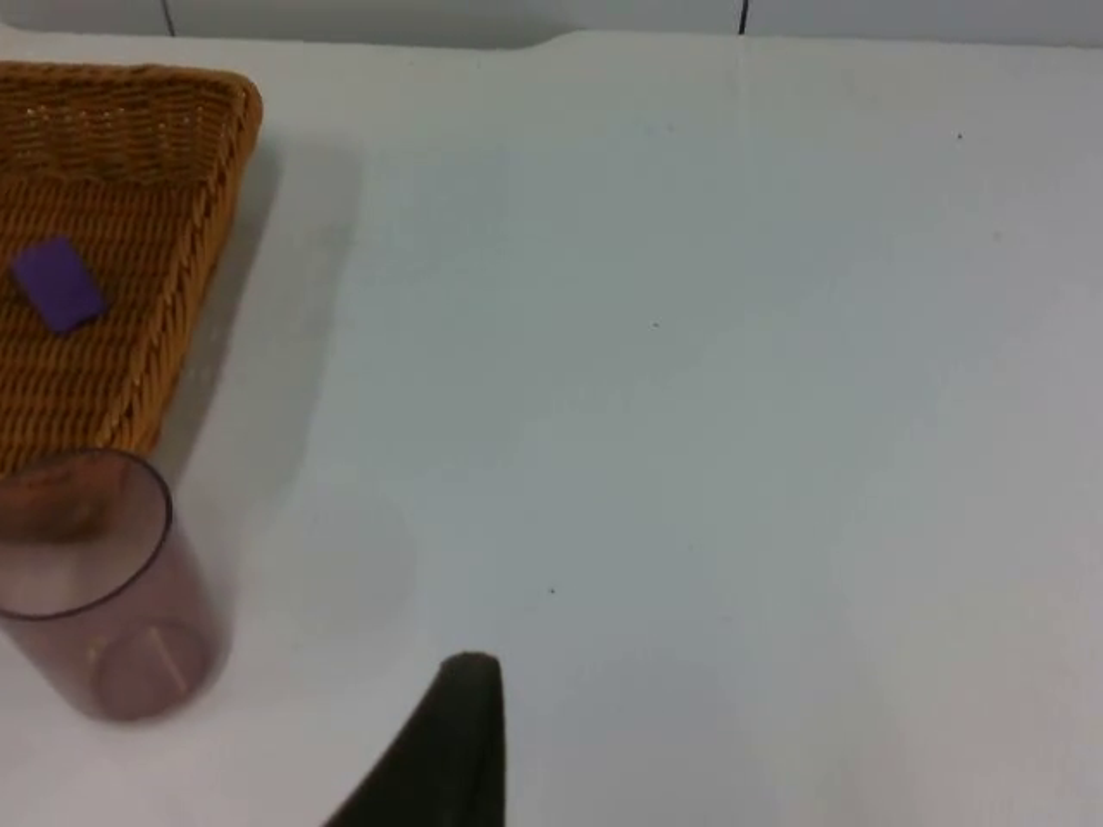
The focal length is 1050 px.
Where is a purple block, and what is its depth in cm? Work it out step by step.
Location: (52, 274)
Edges: (35, 247), (80, 324)
Size in the image = √((80 − 35)² + (324 − 247)²) = 89 px
True size ≈ 4.3 cm
Distance from the camera = focal length × true size / size in the image = 1050 × 4.3 / 89 = 50.7 cm
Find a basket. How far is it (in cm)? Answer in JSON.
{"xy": [124, 159], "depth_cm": 59.8}
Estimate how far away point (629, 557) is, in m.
0.452
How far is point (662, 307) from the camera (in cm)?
55.4
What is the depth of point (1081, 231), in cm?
59.4
